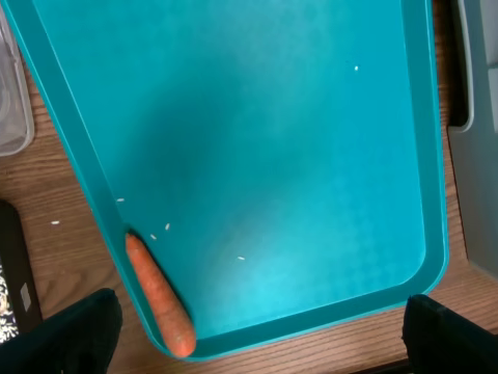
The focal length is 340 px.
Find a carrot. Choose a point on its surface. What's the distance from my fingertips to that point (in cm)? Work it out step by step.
Where the fingertips would meet: pixel (260, 307), depth ≈ 9.5 cm
Carrot: pixel (173, 322), depth ≈ 30.6 cm
Forward = object depth − fingertip depth = 30.6 − 9.5 = 21.1 cm
Right of the fingertips ≈ -8.1 cm
Down from the fingertips ≈ 8.9 cm
Distance = √(forward² + right² + down²) = √(21.1² + (-8.1)² + 8.9²) = 24.3 cm
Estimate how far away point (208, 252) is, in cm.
31.4
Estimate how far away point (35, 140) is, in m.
0.27
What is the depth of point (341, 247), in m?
0.33
